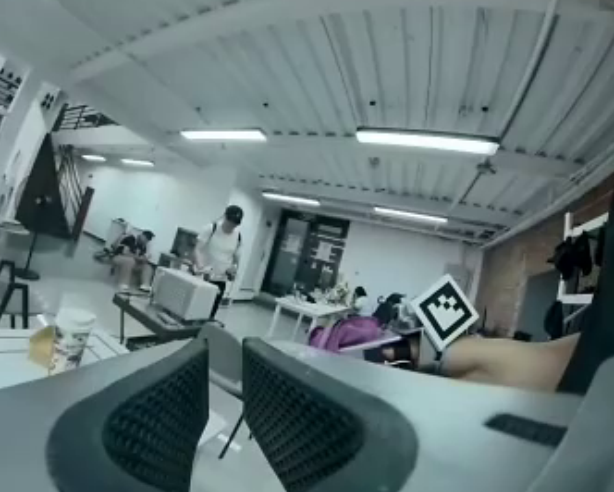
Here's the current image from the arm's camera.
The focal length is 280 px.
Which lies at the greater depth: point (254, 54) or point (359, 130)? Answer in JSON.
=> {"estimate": "point (359, 130)"}
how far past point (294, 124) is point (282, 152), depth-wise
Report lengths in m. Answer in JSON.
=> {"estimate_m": 0.99}
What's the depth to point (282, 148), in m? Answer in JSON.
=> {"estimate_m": 4.40}
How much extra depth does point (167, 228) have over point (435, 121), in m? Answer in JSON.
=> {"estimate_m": 2.35}
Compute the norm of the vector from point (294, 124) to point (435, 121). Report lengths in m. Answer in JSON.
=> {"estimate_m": 1.77}
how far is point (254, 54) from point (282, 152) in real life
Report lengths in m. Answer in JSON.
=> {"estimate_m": 2.36}
